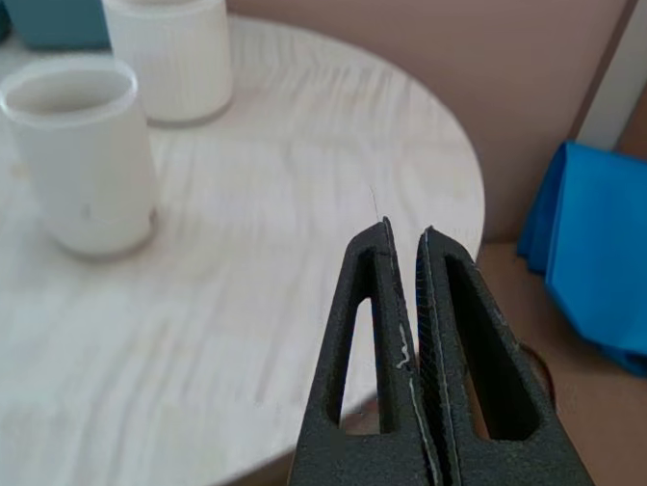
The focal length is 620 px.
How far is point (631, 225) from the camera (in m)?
0.737
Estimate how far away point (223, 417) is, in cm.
30.5
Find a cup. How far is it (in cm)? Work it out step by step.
Pixel: (166, 17)
Opposite edges: (112, 51), (228, 37)
Size in pixels = √((228 - 112)² + (51 - 37)²) = 117 px
Real size ≈ 9.1 cm
Distance = focal length · real size / size in pixels = 620 · 9.1 / 117 = 48.2 cm
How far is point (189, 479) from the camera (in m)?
0.281
